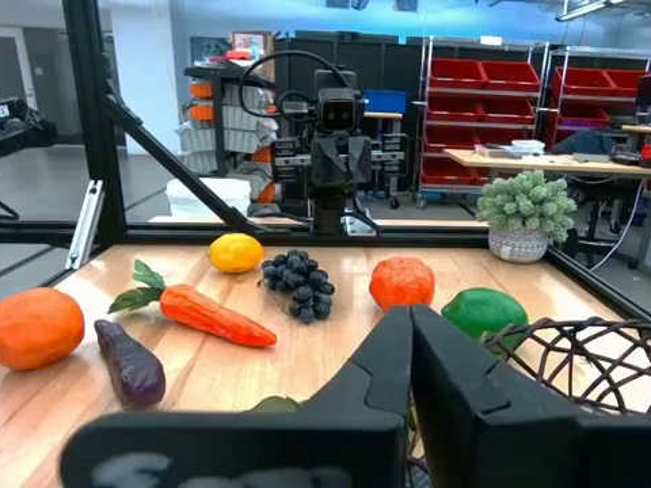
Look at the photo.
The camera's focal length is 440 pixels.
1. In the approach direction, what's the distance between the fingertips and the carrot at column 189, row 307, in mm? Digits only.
315
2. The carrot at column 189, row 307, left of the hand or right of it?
left
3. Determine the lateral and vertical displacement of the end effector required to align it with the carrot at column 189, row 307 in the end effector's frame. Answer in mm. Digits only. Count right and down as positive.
(-196, 167)
